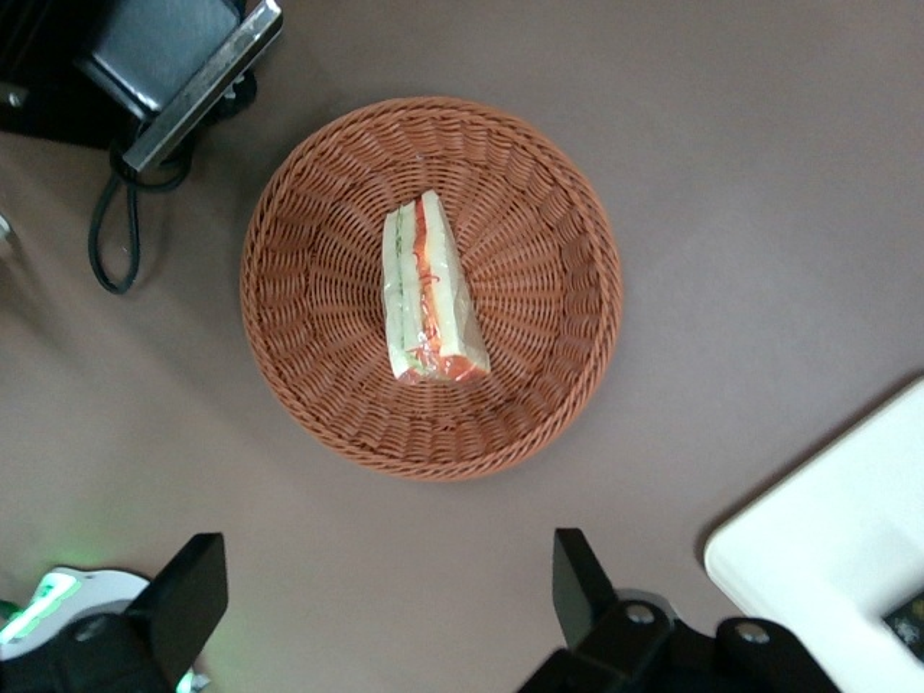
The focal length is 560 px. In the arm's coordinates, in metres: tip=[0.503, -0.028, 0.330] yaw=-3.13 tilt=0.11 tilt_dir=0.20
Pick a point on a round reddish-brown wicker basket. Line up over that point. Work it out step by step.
Round reddish-brown wicker basket: at (563, 361)
Going straight down, the gripper lands at: (486, 354)
Offset right in the picture: about 0.061 m
Offset up in the picture: about -0.010 m
Picture right, in the arm's axes = (cos(yaw), sin(yaw)) = (cos(-3.13), sin(-3.13)) = (-1.000, -0.012)
Picture up, in the arm's axes = (-sin(yaw), cos(yaw)) = (0.012, -1.000)
Move = offset right * picture right + offset up * picture up = 0.061 * (-1.000, -0.012) + (-0.010) * (0.012, -1.000) = (-0.061, 0.009) m
Goal = tip + move = (0.503, -0.028) + (-0.061, 0.009) = (0.442, -0.019) m
Length of the move = sqrt((-0.061)^2 + 0.009^2) = 0.062 m
Lined up already (within 0.02 m)? 0.062 >= 0.02, so no
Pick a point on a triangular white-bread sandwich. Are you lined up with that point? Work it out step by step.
Triangular white-bread sandwich: at (429, 295)
Going straight down, the gripper lands at: (486, 354)
Offset right in the picture: about -0.034 m
Offset up in the picture: about 0.051 m
Picture right, in the arm's axes = (cos(yaw), sin(yaw)) = (cos(-3.13), sin(-3.13)) = (-1.000, -0.012)
Picture up, in the arm's axes = (-sin(yaw), cos(yaw)) = (0.012, -1.000)
Move = offset right * picture right + offset up * picture up = -0.034 * (-1.000, -0.012) + 0.051 * (0.012, -1.000) = (0.035, -0.051) m
Goal = tip + move = (0.503, -0.028) + (0.035, -0.051) = (0.538, -0.079) m
Length of the move = sqrt(0.035^2 + (-0.051)^2) = 0.062 m
Lined up (within 0.02 m)? 0.062 >= 0.02, so no
